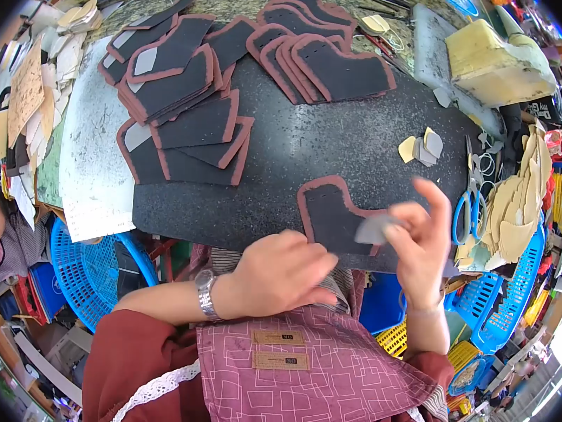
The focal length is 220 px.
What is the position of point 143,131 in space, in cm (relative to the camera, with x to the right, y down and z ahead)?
(-16.8, -9.9, 21.3)

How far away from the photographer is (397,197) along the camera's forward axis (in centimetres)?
27.0

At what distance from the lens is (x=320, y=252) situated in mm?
199

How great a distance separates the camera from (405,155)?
0.258 metres

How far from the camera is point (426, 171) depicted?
26.5 cm

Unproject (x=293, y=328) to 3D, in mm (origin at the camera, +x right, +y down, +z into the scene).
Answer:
(14, 132, 218)

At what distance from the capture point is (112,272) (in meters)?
0.540

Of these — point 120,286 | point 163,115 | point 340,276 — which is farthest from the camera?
point 120,286

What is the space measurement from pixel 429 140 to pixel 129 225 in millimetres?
454

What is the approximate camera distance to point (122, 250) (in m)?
0.474

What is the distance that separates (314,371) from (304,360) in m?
0.016

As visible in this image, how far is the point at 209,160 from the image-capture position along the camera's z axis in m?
0.226

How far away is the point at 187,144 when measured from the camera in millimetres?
225

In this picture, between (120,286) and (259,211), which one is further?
(120,286)

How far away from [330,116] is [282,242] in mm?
163

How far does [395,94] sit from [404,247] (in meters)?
0.211

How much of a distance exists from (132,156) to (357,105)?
11.53 inches

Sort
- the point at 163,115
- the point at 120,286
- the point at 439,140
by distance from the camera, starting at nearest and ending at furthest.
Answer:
the point at 163,115 < the point at 439,140 < the point at 120,286

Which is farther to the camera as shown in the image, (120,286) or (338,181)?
(120,286)

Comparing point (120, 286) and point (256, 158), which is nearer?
point (256, 158)

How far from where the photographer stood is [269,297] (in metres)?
0.185

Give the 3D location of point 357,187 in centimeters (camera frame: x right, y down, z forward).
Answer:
(9.8, -3.0, 26.4)

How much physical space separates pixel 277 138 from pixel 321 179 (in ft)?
0.236
